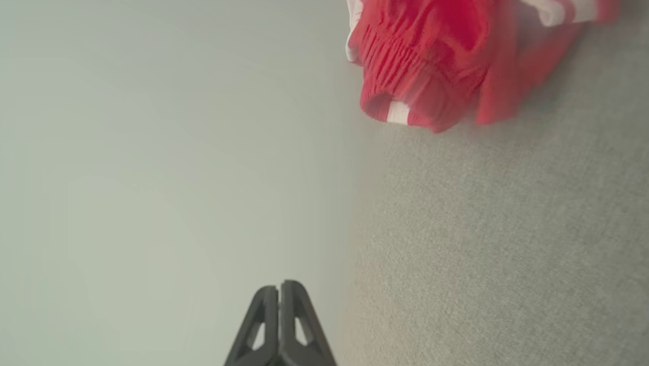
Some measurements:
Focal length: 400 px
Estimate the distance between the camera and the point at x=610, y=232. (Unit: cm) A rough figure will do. It's roughly 15 centimetres from the lens.
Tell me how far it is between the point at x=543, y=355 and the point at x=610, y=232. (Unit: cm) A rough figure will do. 6 centimetres or so.
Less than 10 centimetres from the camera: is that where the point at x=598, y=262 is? no
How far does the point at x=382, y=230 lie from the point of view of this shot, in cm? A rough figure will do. Its depth is about 36 centimetres.
